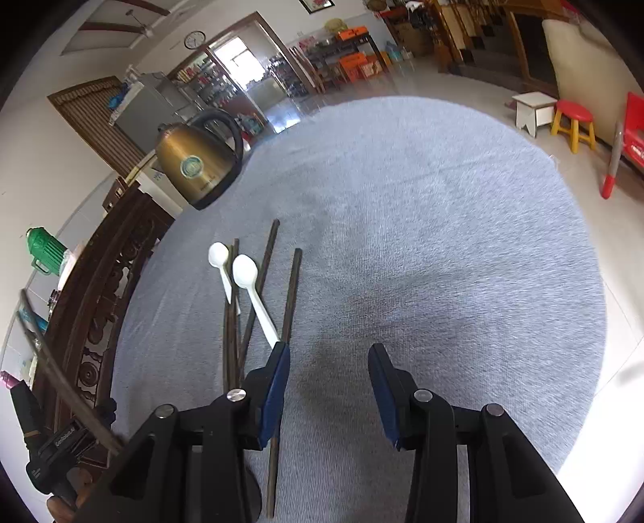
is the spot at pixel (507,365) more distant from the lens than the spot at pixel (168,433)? Yes
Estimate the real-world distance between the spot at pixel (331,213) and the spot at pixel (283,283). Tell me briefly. Just about 3.6 in.
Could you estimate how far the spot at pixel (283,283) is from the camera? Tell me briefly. 9.3 in.
